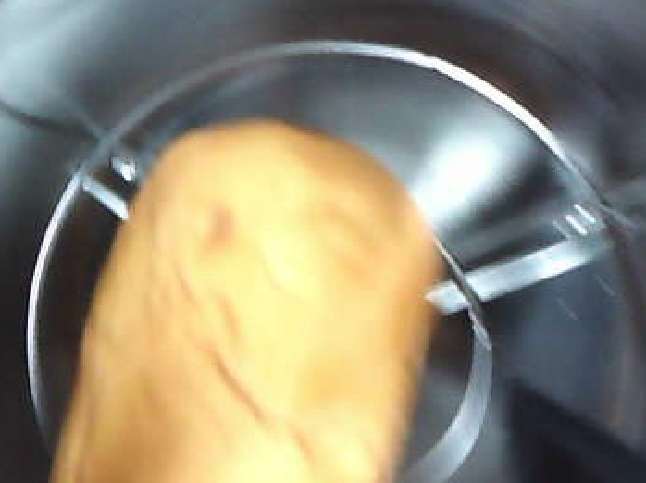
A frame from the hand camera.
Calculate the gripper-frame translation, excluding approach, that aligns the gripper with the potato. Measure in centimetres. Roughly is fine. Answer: right: 0 centimetres / up: 2 centimetres
